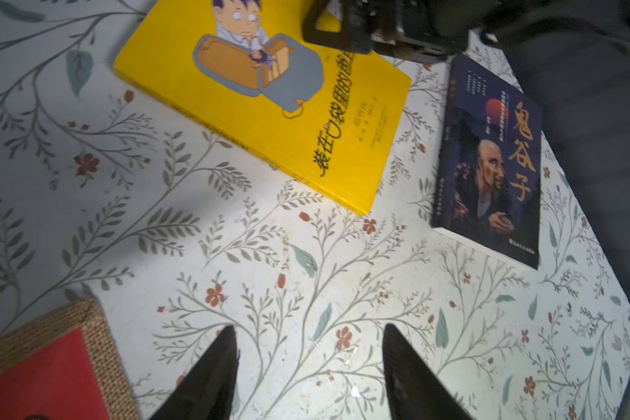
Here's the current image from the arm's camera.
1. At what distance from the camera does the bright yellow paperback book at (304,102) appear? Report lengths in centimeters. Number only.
21.2
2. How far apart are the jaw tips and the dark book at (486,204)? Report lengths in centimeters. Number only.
26.6
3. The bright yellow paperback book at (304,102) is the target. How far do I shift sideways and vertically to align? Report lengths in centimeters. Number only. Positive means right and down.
(-0.3, -5.6)
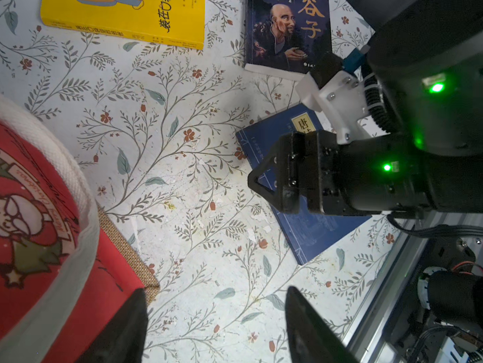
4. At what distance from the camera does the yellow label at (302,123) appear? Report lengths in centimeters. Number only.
33.4
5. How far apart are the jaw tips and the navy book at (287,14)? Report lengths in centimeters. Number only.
41.8
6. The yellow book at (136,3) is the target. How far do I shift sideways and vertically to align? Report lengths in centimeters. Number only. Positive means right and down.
(-10.8, -13.9)
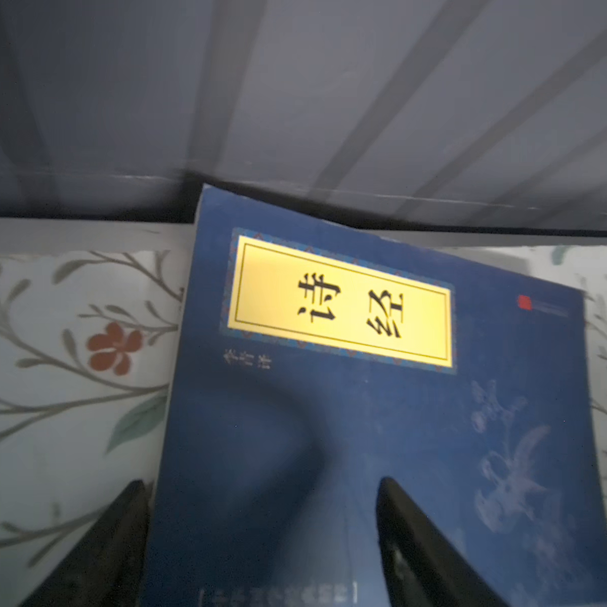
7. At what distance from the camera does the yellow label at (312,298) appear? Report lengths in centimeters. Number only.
11.9
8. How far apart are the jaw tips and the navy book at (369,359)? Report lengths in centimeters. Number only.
5.7
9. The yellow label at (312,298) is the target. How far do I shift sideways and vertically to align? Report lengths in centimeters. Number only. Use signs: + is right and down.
(1.8, -3.6)
